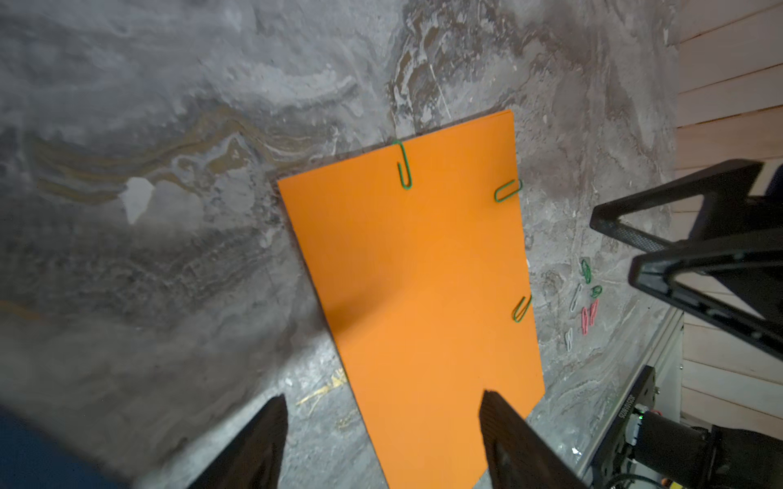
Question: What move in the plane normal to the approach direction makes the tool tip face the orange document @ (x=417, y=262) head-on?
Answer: Right by 1.7cm; up by 1.9cm

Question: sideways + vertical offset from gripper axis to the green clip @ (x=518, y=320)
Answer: Right by 9.6cm; down by 4.4cm

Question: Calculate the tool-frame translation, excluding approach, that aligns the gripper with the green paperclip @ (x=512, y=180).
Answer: Right by 8.4cm; up by 4.5cm

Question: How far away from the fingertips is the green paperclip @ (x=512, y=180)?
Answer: ~15.2cm

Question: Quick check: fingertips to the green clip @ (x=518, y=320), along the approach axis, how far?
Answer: ~9.3cm

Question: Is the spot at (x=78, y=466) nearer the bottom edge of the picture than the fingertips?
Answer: Yes

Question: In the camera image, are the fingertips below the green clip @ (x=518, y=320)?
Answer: Yes

